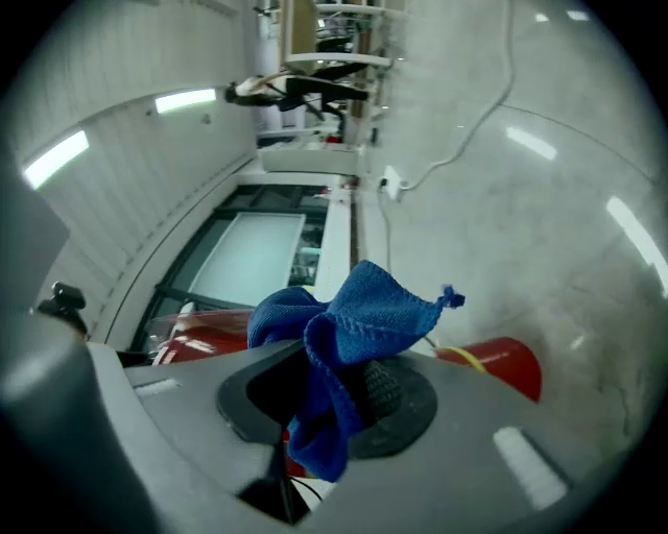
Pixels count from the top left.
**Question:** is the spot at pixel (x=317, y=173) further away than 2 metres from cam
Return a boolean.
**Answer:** True

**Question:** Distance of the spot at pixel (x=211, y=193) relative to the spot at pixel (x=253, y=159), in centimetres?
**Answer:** Around 178.5 centimetres

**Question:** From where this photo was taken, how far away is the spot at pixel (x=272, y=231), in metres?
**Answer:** Around 2.187 metres

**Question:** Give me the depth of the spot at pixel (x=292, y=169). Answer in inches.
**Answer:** Around 102.7 inches

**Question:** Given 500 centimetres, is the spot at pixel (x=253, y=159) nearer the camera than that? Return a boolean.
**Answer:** True

